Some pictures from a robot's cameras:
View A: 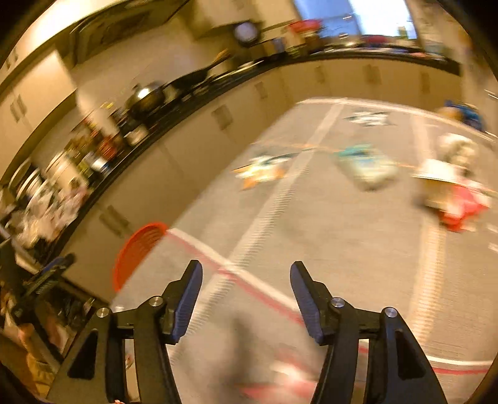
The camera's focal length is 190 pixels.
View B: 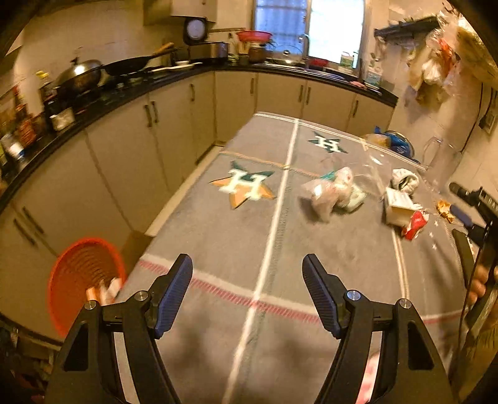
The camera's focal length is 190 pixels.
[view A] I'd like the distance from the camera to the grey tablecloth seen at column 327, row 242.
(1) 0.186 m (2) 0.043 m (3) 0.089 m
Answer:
(1)
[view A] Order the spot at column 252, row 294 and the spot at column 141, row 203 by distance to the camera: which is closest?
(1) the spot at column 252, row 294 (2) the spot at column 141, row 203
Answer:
(1)
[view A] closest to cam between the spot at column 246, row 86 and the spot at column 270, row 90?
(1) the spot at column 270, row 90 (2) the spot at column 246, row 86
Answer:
(2)
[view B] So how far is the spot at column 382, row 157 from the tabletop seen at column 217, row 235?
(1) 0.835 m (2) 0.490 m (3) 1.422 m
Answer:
(2)
